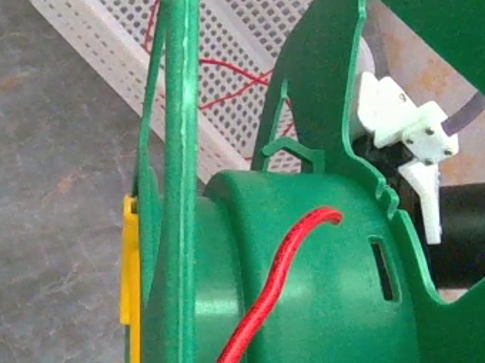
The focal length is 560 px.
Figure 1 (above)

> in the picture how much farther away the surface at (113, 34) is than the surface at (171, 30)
About 37.0cm.
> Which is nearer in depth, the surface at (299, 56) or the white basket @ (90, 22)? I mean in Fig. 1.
That would be the surface at (299, 56).
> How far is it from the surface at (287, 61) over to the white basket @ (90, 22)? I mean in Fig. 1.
It comes to 26.5cm.
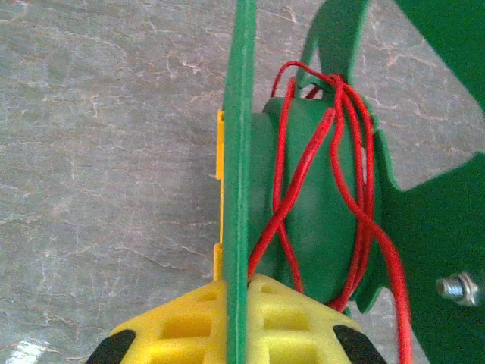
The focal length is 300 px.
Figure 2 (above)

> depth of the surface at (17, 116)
The depth is 28.0cm.
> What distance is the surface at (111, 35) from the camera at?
It's roughly 30.5cm from the lens.
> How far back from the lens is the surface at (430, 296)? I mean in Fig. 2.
Approximately 9.5cm.
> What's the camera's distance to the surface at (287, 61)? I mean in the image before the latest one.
About 22.8cm.
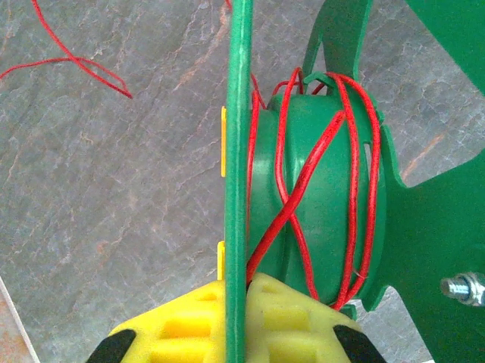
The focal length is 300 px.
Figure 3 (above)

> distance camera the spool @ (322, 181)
Roughly 11.8cm from the viewpoint.
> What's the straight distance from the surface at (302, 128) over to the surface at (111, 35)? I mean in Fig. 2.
The distance is about 27.0cm.
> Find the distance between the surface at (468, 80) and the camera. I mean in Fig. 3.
Estimated at 28.1cm.
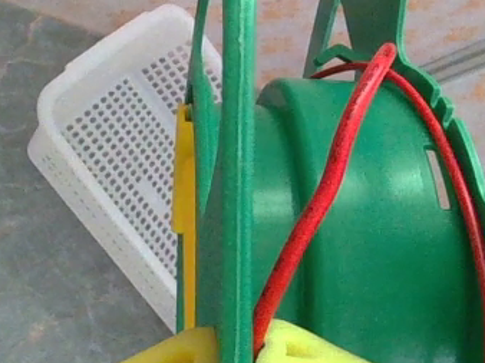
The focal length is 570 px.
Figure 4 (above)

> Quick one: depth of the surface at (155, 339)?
62.8cm from the camera.
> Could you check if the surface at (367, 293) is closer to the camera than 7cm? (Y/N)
N
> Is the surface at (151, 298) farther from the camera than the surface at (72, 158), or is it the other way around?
The surface at (151, 298) is more distant.
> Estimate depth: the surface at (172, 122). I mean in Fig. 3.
Maybe 35.2cm.
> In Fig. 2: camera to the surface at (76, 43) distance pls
It's roughly 29.7cm from the lens.
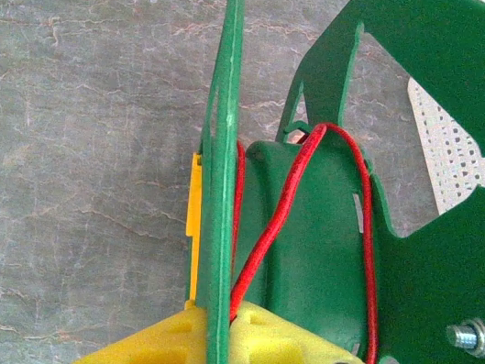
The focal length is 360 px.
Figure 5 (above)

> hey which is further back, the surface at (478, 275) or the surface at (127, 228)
The surface at (127, 228).
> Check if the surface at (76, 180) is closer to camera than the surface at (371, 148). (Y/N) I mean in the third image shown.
N
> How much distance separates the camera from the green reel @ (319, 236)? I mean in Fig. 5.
I'd estimate 13.2cm.
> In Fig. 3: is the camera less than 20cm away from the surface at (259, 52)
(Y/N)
N
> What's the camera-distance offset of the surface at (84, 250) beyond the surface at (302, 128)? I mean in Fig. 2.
Close to 15.3cm.
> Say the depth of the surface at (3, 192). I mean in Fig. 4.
Somewhere near 53.8cm.
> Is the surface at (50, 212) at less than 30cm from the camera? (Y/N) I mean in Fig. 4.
N
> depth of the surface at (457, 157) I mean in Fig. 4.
Roughly 14.2cm from the viewpoint.
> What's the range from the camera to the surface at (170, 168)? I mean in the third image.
The surface at (170, 168) sits about 35.4cm away.
